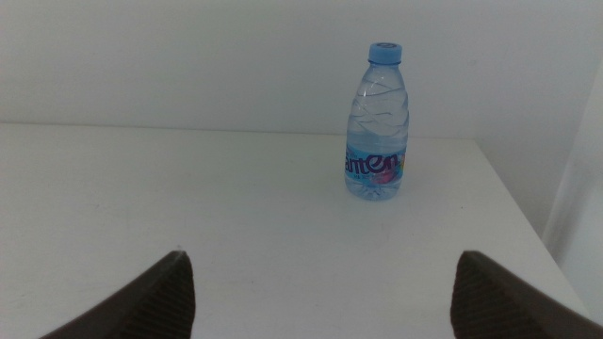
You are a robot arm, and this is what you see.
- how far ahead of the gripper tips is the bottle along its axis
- 32.1 cm
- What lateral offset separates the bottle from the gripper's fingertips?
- right: 6.9 cm
